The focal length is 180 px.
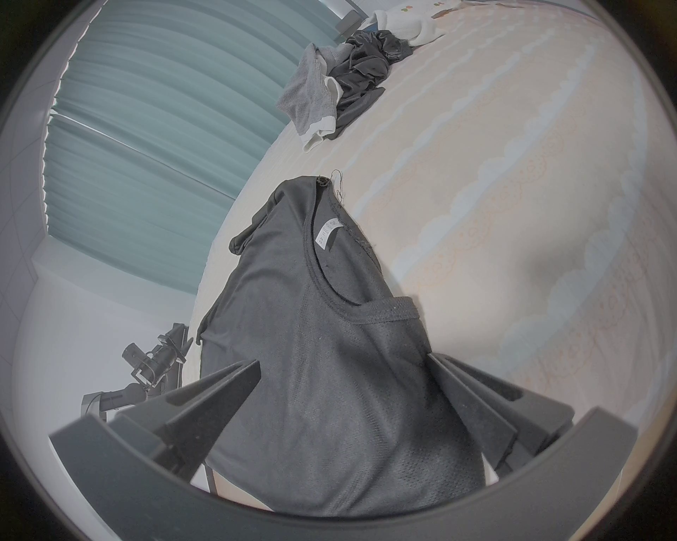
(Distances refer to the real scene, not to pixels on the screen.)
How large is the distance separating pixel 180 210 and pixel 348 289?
203.7 centimetres

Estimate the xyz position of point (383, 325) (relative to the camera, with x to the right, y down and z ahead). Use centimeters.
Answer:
(2.4, 2.9, 9.4)

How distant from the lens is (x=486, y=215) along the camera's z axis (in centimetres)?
8.3

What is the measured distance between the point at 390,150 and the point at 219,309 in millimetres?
442

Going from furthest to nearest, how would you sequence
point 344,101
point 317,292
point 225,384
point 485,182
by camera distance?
point 344,101
point 317,292
point 485,182
point 225,384

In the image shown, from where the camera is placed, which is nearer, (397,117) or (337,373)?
(337,373)

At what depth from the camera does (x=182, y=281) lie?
196.4 centimetres

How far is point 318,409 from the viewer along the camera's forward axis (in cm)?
10.6

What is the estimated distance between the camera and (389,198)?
0.140 meters

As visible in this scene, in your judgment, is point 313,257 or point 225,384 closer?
point 225,384

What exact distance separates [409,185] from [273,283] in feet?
0.573

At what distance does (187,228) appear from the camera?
1.520 m

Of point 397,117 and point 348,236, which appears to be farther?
point 397,117

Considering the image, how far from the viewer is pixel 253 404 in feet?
0.553

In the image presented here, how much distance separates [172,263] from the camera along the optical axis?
5.670 feet

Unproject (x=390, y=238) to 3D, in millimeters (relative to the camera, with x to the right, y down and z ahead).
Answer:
(38, -23, 127)

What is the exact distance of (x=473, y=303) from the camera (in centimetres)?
7.7

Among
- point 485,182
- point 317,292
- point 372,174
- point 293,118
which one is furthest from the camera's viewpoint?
point 293,118

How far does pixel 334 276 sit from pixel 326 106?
11.41 inches

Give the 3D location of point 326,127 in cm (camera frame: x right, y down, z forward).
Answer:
(-1.9, -23.3, 25.2)

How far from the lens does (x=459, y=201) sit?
97mm

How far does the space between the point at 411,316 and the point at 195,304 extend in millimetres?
1223

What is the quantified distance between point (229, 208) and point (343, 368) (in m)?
1.870
